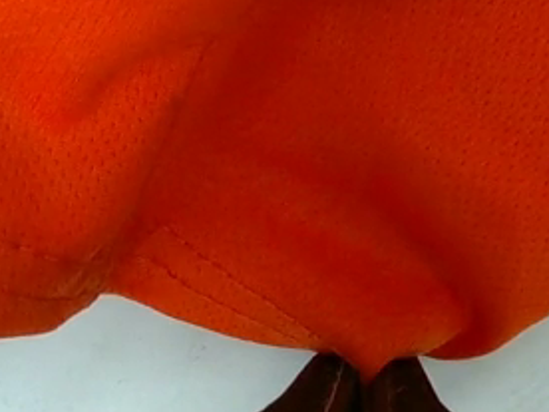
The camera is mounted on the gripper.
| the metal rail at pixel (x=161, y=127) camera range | Not visible |
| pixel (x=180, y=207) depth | 133mm |
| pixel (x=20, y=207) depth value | 115mm |
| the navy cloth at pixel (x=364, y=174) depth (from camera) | Navy cloth not visible |
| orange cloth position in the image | (x=428, y=74) |
